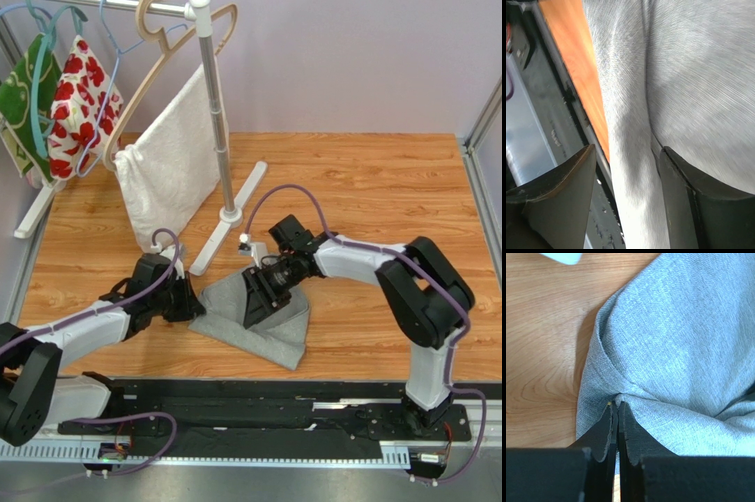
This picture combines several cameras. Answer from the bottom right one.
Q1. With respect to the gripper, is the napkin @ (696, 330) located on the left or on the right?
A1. Right.

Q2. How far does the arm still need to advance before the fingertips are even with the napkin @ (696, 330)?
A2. 63 millimetres.

